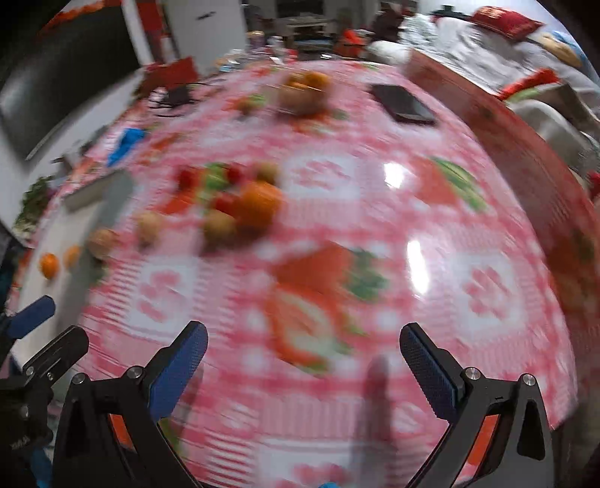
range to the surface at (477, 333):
12 cm
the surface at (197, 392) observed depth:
12 cm
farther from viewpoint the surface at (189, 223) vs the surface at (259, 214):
the surface at (189, 223)
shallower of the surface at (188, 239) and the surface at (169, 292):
the surface at (169, 292)
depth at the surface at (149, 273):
17 cm
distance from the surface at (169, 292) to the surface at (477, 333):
23 cm
